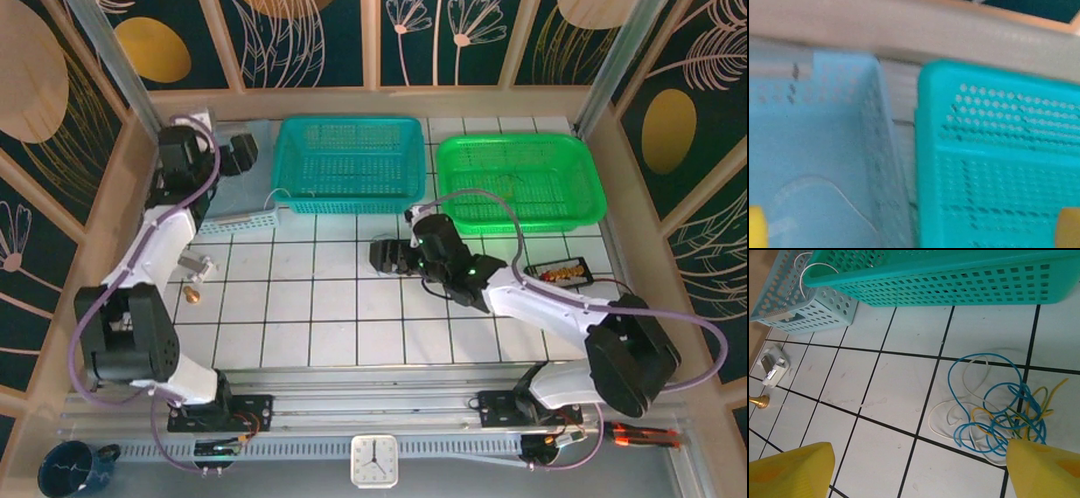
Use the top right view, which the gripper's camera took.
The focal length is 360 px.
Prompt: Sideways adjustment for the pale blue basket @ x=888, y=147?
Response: Probably 1.6 centimetres left.

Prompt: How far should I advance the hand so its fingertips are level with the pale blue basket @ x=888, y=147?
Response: 18.3 centimetres from the fingertips.

